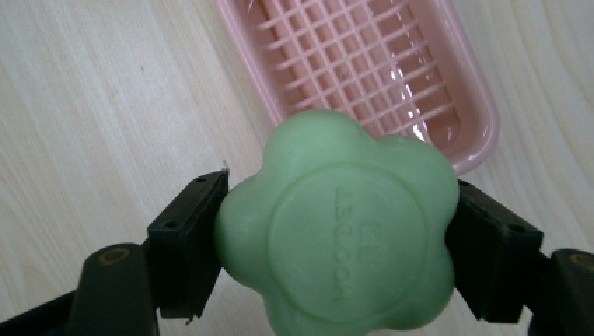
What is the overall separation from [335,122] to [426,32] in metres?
0.09

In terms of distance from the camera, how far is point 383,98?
14.0cm

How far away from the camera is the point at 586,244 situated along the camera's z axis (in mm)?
156

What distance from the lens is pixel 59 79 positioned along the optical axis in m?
0.15

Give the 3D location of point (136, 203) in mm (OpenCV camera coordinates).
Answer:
(-84, 19, 159)

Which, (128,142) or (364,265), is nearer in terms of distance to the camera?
(364,265)

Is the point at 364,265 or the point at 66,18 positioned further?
the point at 66,18

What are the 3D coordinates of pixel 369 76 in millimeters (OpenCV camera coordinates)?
(33, -42, 139)

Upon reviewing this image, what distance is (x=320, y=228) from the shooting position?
65 mm

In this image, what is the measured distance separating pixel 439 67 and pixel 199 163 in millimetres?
121

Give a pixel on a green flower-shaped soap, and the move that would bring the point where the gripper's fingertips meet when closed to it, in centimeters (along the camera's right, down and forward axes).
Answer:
(335,231), offset (0.0, 0.7, -4.7)

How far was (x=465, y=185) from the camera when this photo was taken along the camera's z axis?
0.284ft

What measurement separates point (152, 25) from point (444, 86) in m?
0.14

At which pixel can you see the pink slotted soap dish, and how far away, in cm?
(392, 63), 13.7 cm

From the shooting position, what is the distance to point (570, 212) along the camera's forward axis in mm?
155

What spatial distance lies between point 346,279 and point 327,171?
0.94 inches

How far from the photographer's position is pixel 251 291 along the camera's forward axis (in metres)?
0.16

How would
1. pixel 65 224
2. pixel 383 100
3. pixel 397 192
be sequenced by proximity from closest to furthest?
1. pixel 397 192
2. pixel 383 100
3. pixel 65 224

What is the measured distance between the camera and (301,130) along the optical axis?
0.07 m
